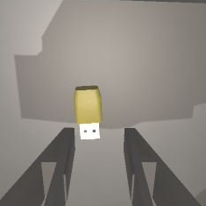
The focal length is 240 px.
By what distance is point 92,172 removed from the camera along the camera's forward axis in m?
0.171

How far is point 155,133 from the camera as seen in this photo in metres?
0.159

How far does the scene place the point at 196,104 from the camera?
15.1cm

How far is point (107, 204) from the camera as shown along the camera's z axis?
184mm
